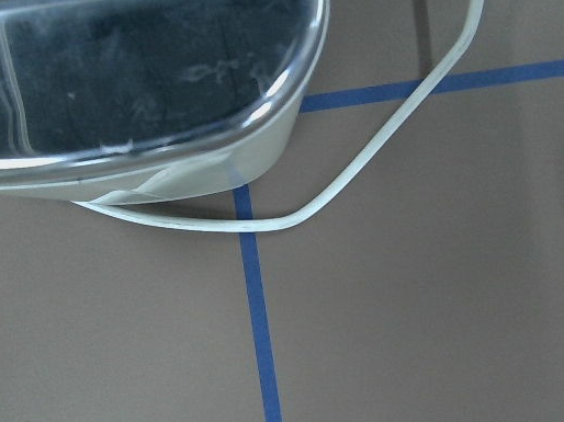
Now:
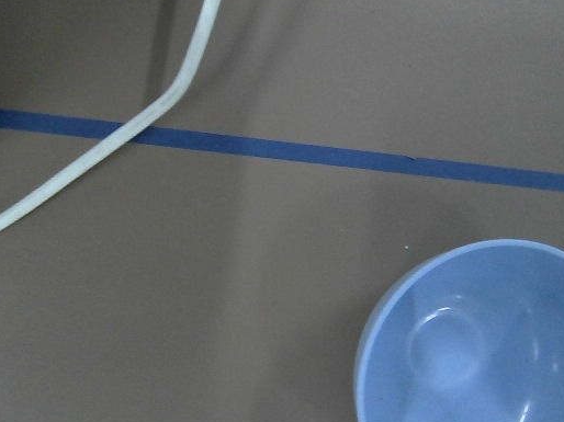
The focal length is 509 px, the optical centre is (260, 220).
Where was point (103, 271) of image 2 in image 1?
[425, 206]
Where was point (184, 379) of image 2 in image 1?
[513, 281]
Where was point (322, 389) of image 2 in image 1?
out of view
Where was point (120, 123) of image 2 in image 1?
[409, 82]
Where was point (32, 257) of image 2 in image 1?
[365, 208]
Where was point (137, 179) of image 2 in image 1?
[433, 124]
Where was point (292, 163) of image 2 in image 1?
[557, 78]
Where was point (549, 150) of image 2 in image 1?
out of view
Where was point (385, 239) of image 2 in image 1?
out of view
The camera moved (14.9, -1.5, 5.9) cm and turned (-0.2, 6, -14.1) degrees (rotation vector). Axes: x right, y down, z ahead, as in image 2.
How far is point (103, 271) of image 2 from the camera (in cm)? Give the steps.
In image 1: (425, 206)
Lens distortion: small
With the camera's turn undone = (425, 206) rotated by (0.2, -6, 14.1) degrees = (367, 238)
Disparity in x = 367 - 103 = 264 px
Pixels from centre = 367 - 260 = 107 px
Depth = (focal length * move right - pixels from centre * move ahead) / disparity = (509 * 14.9 - 107 * 5.9) / 264 = (7584.1 - 631.3) / 264 = 6952.8 / 264 = 26.3 cm
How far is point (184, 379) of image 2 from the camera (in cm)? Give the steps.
In image 1: (513, 281)
Lens distortion: small
With the camera's turn undone = (513, 281) rotated by (0.2, -6, 14.1) degrees = (429, 328)
Disparity in x = 429 - 184 = 245 px
Pixels from centre = 429 - 260 = 169 px
Depth = (focal length * move right - pixels from centre * move ahead) / disparity = (509 * 14.9 - 169 * 5.9) / 245 = (7584.1 - 997.1) / 245 = 6587 / 245 = 26.9 cm
